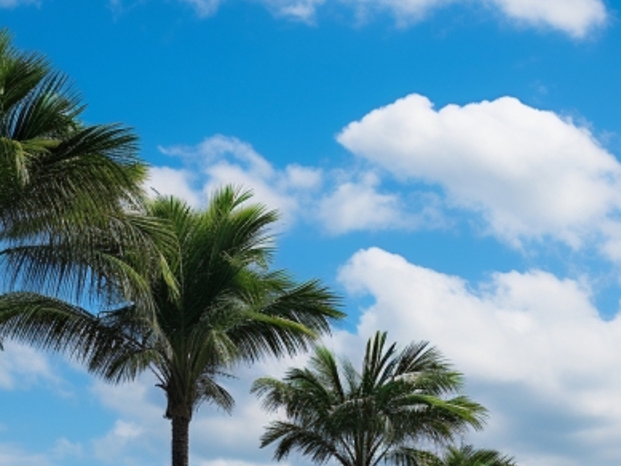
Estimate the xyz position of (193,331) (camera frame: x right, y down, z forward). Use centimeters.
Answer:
(-204, 172, 2191)

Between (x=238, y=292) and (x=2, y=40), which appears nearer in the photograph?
(x=2, y=40)

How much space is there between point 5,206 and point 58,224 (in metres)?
0.71

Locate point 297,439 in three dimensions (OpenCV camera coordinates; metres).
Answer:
(-0.31, 4.99, 30.19)

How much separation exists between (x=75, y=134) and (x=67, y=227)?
1.22 meters

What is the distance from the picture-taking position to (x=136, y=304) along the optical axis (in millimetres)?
17300

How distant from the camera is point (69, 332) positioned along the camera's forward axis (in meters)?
21.3

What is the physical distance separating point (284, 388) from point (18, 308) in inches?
443

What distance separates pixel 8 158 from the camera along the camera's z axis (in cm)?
1471

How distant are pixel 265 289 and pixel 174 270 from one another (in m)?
1.82

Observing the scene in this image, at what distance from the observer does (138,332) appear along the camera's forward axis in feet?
71.4

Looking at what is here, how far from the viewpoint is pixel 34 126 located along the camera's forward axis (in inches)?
639

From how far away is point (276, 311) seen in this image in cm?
2308

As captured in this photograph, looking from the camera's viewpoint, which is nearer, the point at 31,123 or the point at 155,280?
the point at 31,123

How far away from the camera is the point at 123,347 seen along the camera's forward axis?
21.9 meters

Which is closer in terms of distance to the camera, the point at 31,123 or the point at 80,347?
the point at 31,123

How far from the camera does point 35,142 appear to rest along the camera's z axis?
605 inches

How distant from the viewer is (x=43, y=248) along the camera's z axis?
640 inches

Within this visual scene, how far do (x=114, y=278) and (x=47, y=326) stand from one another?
4.73 m

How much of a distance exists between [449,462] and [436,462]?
27.8ft

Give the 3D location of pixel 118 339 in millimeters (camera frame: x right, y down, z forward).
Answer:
(-3354, 1858, 21864)
